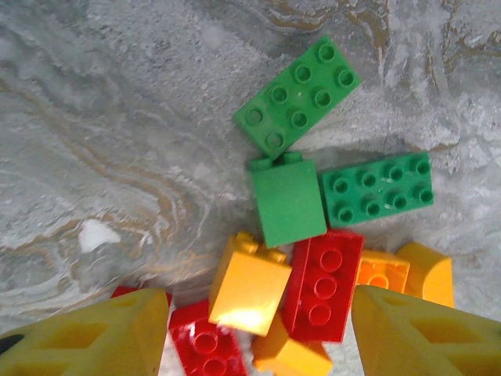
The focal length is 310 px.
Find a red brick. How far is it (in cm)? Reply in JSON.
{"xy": [322, 286], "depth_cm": 17.2}
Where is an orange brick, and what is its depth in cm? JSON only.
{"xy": [249, 282], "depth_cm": 15.3}
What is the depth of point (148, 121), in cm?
16.7
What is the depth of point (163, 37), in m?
0.163
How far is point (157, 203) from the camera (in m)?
0.173
